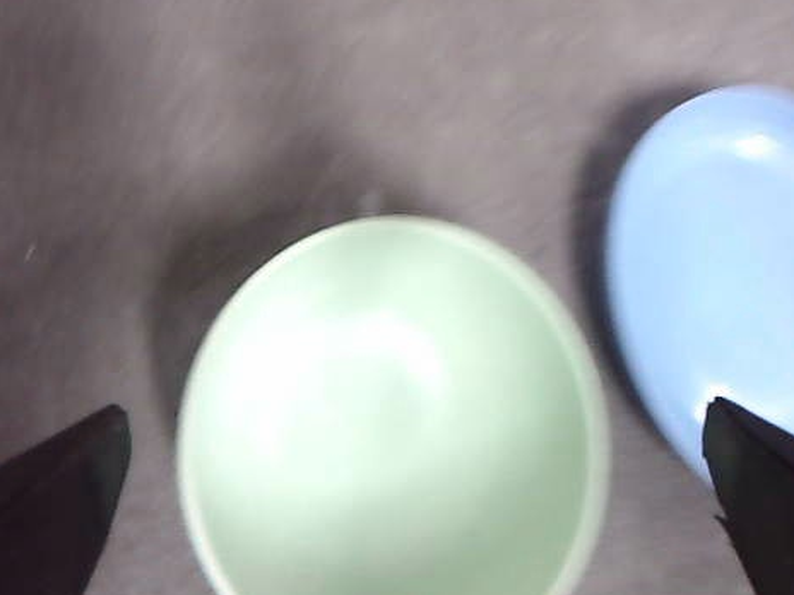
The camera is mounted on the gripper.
Operator: What translation of the gripper, in its own frame, lands the fingertips on the green bowl @ (394, 428)?
Options: left 0 inches, up 4 inches, forward 6 inches | left 0 inches, down 4 inches, forward 6 inches
Robot: left 0 inches, down 4 inches, forward 6 inches
